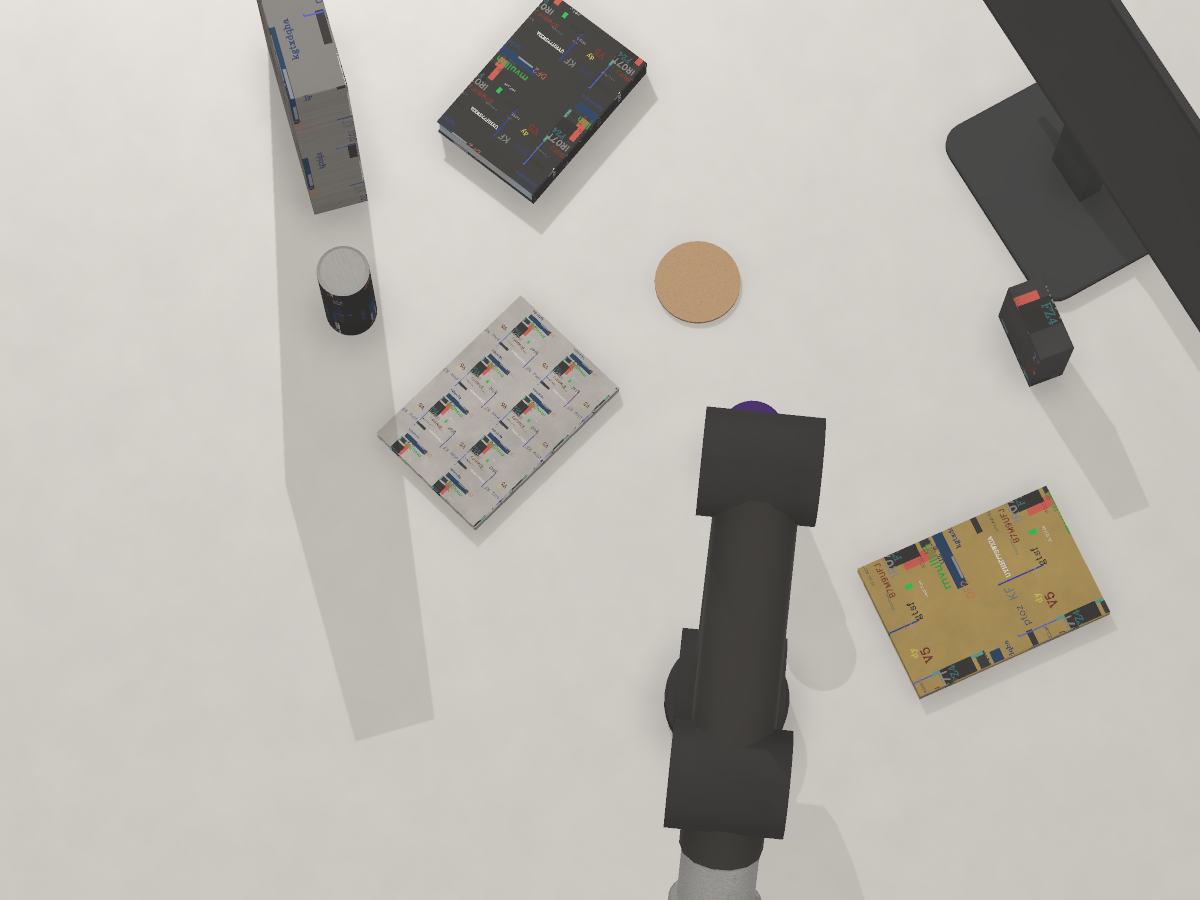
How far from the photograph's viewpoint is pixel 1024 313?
3.392 m

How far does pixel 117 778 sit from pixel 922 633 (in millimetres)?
817

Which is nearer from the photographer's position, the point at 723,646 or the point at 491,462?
the point at 723,646

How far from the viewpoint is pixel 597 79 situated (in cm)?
353.0

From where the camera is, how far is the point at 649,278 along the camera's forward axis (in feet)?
11.474

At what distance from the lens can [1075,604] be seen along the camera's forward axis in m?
3.391

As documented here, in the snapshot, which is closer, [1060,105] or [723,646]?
[723,646]

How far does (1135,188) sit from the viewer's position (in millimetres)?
3299

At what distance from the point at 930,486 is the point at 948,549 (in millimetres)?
71

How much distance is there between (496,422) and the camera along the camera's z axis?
3.441m

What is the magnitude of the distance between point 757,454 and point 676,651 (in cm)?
58.6

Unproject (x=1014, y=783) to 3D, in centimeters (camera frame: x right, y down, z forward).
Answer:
(41.3, 33.2, 334.9)

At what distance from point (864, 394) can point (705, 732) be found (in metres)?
0.702

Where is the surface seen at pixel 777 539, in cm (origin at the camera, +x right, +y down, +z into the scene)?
(15.0, 7.6, 285.2)

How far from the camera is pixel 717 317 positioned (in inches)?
137.06

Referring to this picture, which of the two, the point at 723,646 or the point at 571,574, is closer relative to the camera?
the point at 723,646

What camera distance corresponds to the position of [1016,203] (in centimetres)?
351.1
